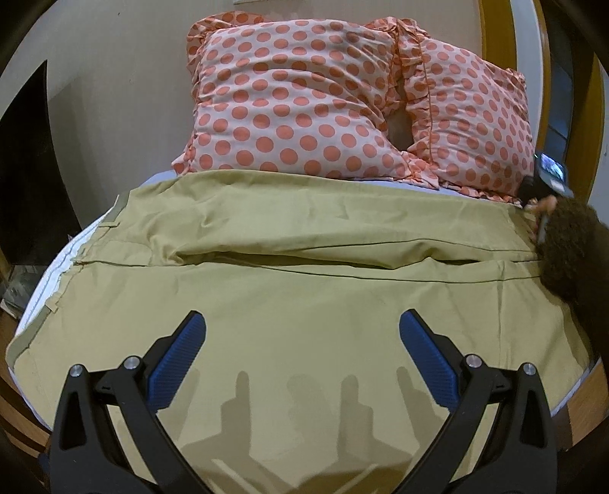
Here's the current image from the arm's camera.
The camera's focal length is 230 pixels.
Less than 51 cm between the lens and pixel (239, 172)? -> Yes
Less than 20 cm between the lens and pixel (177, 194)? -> No
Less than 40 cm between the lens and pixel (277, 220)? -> Yes
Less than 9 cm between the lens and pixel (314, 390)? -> No
